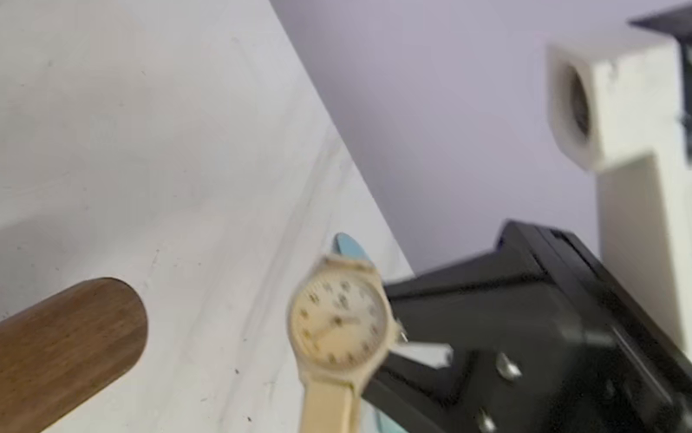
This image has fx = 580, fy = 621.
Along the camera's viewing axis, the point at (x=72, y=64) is 43.5 centimeters out.
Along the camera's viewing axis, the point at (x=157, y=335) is 40.1 centimeters out.
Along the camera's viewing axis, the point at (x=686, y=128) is 16.7 centimeters out.
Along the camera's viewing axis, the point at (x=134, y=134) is 45.9 centimeters out.
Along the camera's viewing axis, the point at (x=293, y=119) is 65.3 centimeters out.
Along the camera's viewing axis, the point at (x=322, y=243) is 60.2 centimeters out.
